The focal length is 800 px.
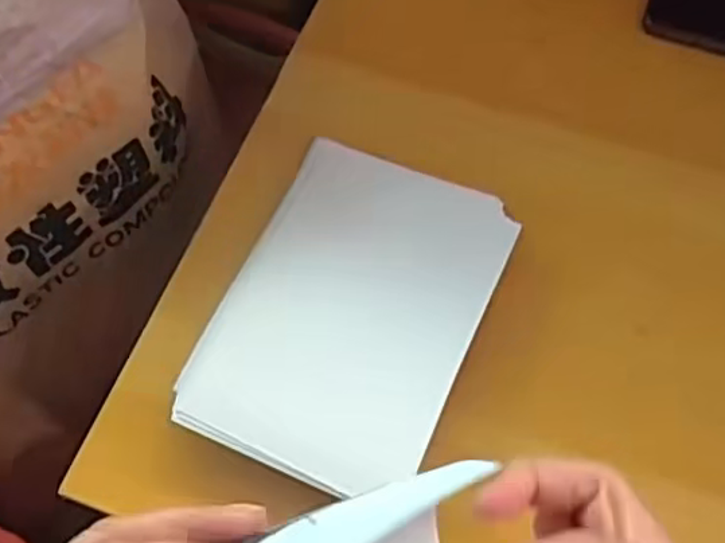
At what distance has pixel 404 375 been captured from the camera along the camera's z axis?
41.9 centimetres

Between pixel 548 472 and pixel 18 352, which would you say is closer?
pixel 548 472

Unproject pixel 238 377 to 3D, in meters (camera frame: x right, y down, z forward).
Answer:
(-0.064, 0.055, 0.415)

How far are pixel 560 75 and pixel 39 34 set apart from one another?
1.099 ft

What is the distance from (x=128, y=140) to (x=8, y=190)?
3.39 inches

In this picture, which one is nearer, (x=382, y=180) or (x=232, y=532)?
(x=232, y=532)

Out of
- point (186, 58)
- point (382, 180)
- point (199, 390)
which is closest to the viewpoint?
point (199, 390)

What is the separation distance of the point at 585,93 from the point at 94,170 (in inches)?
13.15

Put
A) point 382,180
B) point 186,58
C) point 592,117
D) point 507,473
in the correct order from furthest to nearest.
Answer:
point 186,58 > point 592,117 > point 382,180 > point 507,473

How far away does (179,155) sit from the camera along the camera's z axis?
1.987 feet

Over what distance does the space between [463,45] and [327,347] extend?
263 millimetres

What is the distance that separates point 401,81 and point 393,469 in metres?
0.293

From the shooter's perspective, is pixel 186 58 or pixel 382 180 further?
pixel 186 58

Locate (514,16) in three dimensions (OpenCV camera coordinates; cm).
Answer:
(10.7, -17.9, 57.3)

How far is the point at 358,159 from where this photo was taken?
1.585 ft

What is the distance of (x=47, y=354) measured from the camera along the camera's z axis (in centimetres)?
63.1

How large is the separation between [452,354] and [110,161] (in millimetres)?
275

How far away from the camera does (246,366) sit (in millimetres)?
418

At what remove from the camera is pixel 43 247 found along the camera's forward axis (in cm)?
54.0

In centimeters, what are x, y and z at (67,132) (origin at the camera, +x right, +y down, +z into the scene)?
(-18.7, -8.8, 49.9)

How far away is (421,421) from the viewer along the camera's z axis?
40.7 centimetres

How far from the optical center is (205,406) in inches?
15.97

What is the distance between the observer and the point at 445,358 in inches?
16.50
